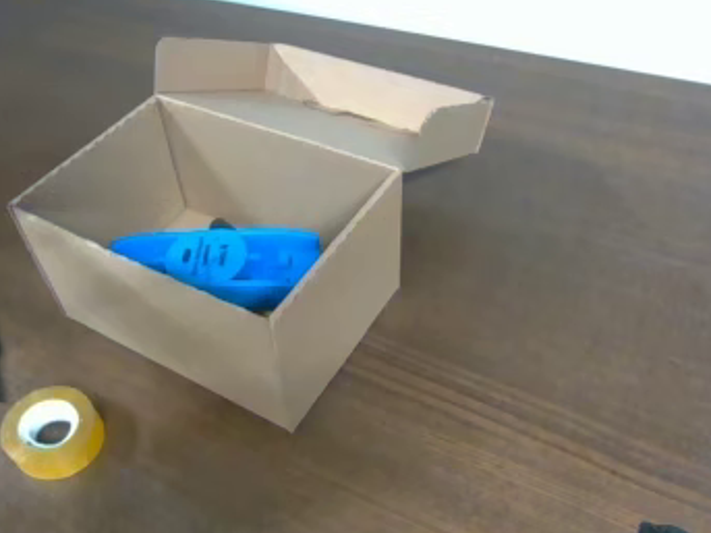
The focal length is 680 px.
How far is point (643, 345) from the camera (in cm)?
41.9
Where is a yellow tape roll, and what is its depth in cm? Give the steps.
Location: (54, 434)
Edge pixels: (13, 460), (92, 407)
Apparent size = √((92 − 13)² + (460 − 407)²) = 95 px
True size ≈ 5.2 cm
Distance from the camera = focal length × true size ÷ apparent size = 680 × 5.2 ÷ 95 = 37.2 cm
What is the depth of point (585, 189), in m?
0.519
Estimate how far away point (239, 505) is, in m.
0.371
